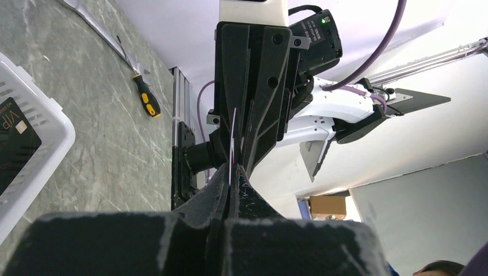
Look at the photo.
**Approach-axis distance from fingertips to the black card, please.
[A] 0.091 meters
[B] 0.058 meters**
[B] 0.058 meters

**Approach-axis distance from fingertips to the screwdriver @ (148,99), please.
[A] 0.187 meters
[B] 0.273 meters**
[B] 0.273 meters

**Approach-axis distance from fingertips to the white basket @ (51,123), please.
[A] 0.154 meters
[B] 0.084 meters
[C] 0.025 meters
[D] 0.046 meters**
[B] 0.084 meters

**how much to nudge the hand left or right for the black card
[A] 0.200 meters right
[B] 0.200 meters left**
[B] 0.200 meters left

